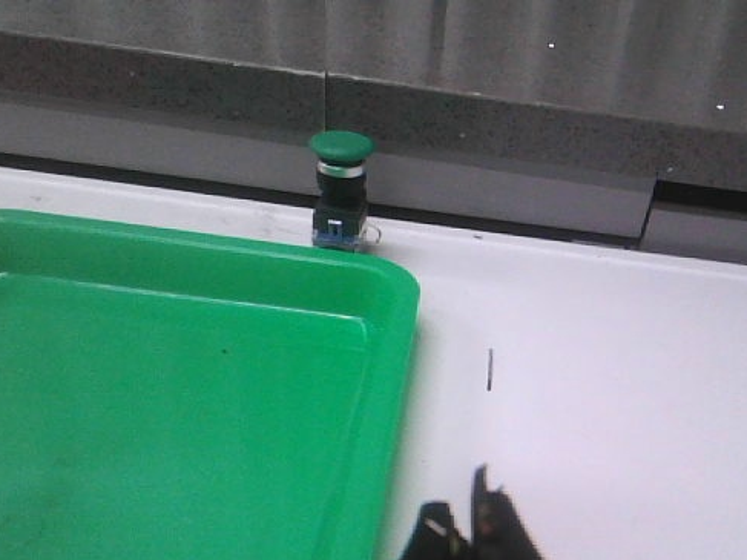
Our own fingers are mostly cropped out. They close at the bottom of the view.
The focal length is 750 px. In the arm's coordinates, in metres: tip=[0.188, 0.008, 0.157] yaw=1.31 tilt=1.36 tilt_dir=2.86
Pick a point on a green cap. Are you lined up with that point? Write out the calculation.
Green cap: pixel (338, 146)
Going straight down, the gripper lands: below the image
Offset right in the image ≈ -0.068 m
Offset up in the image ≈ 0.353 m
Image right, in the arm's axes = (cos(yaw), sin(yaw)) = (cos(1.31), sin(1.31)) = (0.258, 0.966)
Image up, in the arm's axes = (-sin(yaw), cos(yaw)) = (-0.966, 0.258)
Move = offset right * image right + offset up * image up = -0.068 * (0.258, 0.966) + 0.353 * (-0.966, 0.258) = (-0.359, 0.025) m
Goal = tip + move = (0.188, 0.008) + (-0.359, 0.025) = (-0.171, 0.033) m
Length of the move = sqrt((-0.359)^2 + 0.025^2) = 0.360 m
Lined up (within 0.02 m)? 0.360 >= 0.02, so no
